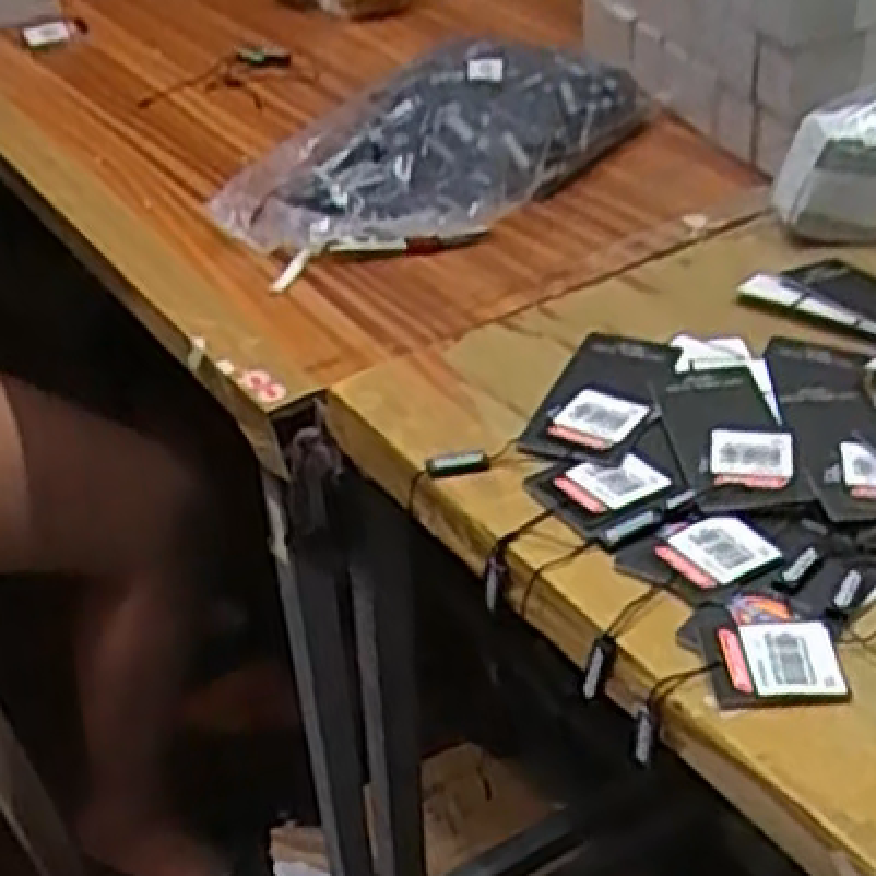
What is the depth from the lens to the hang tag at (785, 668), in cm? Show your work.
Edges: (708, 664), (840, 660)
Physical size across the view ≈ 5.0 cm
Size in the image = sqrt((840 - 708)^2 + (664 - 660)^2) = 132 px
Focal length ≈ 1330 px
Distance from the camera = focal length * physical size / size in the image = 1330 * 5.0 / 132 = 50.4 cm
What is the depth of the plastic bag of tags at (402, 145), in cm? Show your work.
Edges: (271, 253), (593, 59)
Physical size across the view ≈ 22.8 cm
Size in the image = sqrt((593 - 271)^2 + (253 - 59)^2) = 376 px
Distance from the camera = focal length * physical size / size in the image = 1330 * 22.8 / 376 = 80.6 cm
